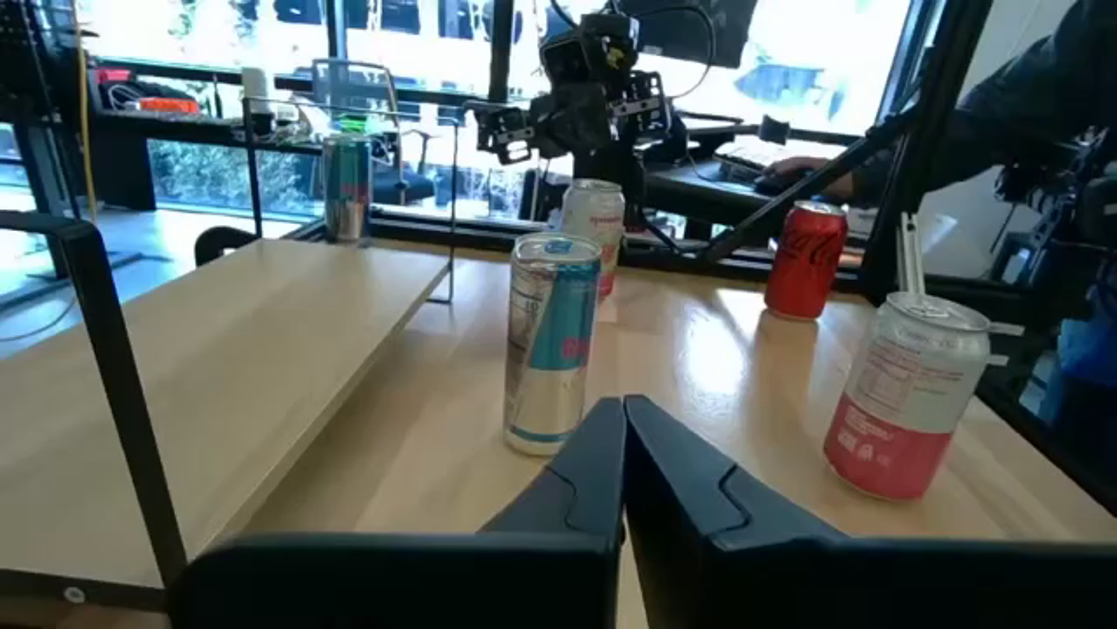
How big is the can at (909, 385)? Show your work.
Real size ≈ 12.8 cm
Endpoints: (863, 490), (947, 300)
Apparent size = √((947 − 863)² + (490 − 300)²) = 208 px
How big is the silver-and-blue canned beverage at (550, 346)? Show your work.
Real size ≈ 13.9 cm
Endpoints: (545, 454), (557, 234)
Apparent size = √((557 − 545)² + (454 − 234)²) = 220 px
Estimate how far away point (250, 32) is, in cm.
281.7
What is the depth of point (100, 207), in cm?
325.5
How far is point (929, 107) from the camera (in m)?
0.646
